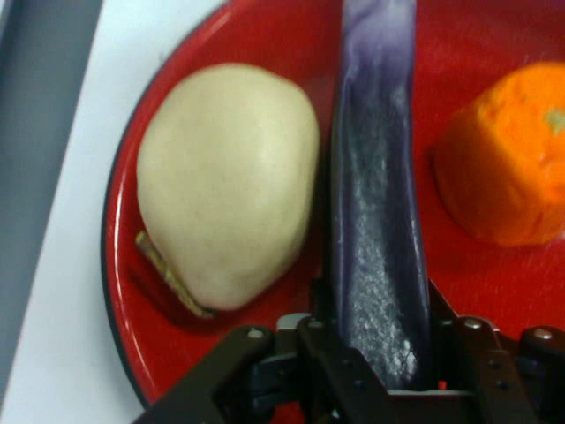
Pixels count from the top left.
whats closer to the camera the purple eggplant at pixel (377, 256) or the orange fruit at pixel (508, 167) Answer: the purple eggplant
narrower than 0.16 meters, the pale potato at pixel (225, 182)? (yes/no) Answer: yes
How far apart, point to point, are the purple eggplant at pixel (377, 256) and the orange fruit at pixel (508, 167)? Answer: 0.066 meters
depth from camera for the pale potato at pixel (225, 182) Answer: 0.192 meters
